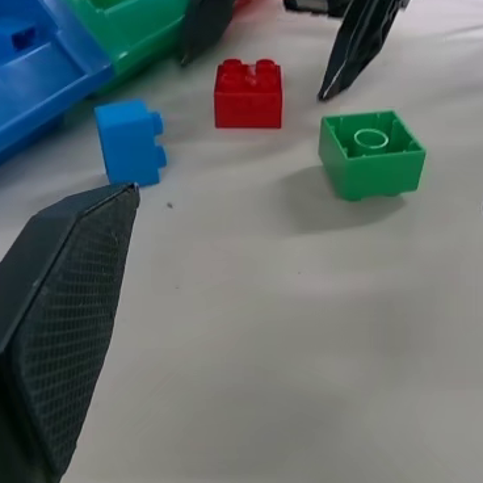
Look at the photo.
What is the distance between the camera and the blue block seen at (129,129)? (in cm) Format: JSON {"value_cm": 19.8}
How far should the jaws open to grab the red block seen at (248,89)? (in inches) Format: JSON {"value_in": 1.2}
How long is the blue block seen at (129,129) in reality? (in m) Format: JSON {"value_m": 0.034}
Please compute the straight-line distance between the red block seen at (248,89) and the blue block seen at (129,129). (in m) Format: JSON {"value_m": 0.066}
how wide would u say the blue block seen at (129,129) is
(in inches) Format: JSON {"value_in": 0.8}
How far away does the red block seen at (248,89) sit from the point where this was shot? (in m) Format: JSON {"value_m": 0.243}
